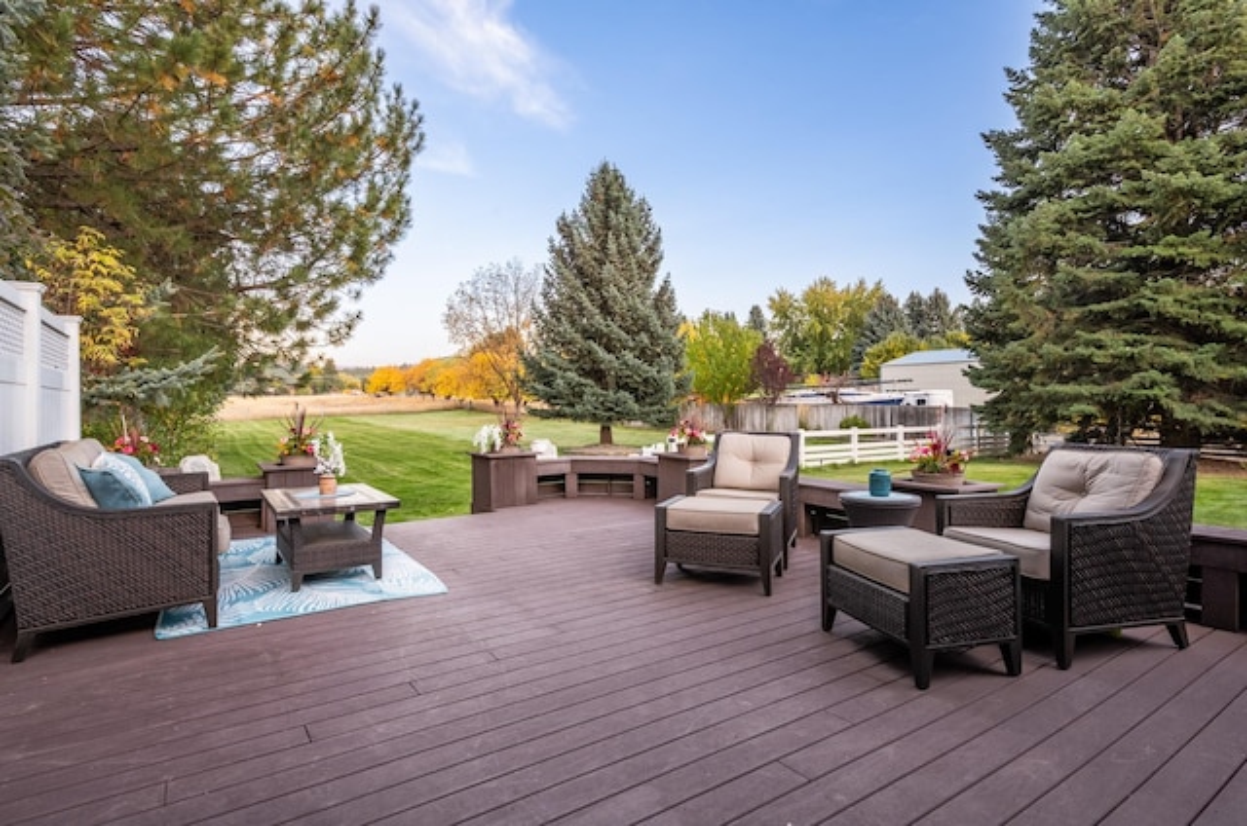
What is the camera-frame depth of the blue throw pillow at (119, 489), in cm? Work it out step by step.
Edges: (78, 469), (151, 504)
True size parallel to the image plane: about 39.4 cm
Size in pixels = sqrt((151 - 78)^2 + (504 - 469)^2) = 81 px
Focal length: about 630 px
Distance from the camera = focal length * true size / size in pixels = 630 * 39.4 / 81 = 306.4 cm
